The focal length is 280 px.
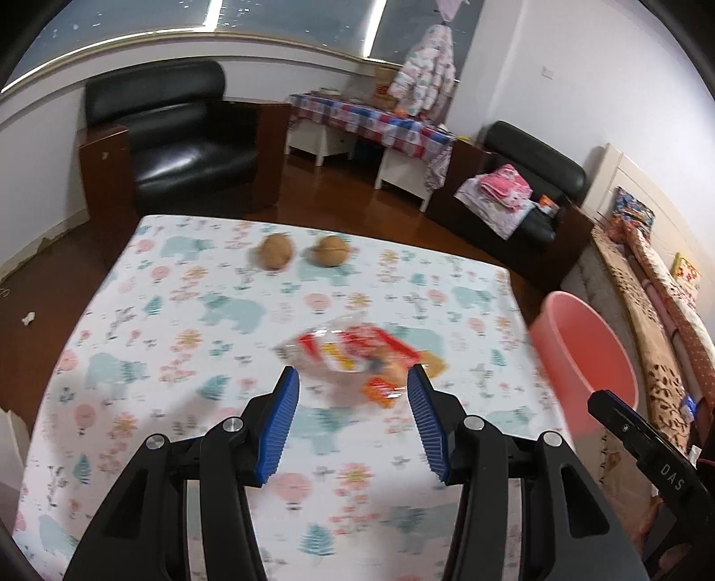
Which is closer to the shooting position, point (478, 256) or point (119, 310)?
point (119, 310)

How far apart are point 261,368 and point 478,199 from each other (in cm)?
144.7

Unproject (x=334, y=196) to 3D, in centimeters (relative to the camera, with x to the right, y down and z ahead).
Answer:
(-12.4, -63.7, 156.0)

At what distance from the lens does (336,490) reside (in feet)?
0.49

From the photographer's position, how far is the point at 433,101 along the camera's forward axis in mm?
1472

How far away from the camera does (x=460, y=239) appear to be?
1.53 meters

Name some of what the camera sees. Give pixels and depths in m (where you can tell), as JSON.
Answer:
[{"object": "bed", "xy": [648, 340]}, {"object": "patterned tablecloth", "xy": [179, 313], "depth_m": 0.212}, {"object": "pink bin", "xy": [581, 353], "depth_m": 0.356}, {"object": "checked-cloth side table", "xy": [371, 121], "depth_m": 1.453}]

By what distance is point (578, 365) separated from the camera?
36.2cm

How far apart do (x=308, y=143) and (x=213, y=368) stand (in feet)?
6.85

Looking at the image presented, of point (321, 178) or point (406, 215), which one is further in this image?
point (321, 178)

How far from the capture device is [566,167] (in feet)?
4.26

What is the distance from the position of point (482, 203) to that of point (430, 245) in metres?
0.38

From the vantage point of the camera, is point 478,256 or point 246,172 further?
point 478,256

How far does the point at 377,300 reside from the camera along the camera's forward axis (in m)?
0.28

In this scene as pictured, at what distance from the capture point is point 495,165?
148.2cm

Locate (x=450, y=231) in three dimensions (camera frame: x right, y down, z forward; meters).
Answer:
(0.575, -0.431, 1.556)

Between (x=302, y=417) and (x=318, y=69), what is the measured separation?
2408 mm

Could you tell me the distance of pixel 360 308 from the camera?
0.27m
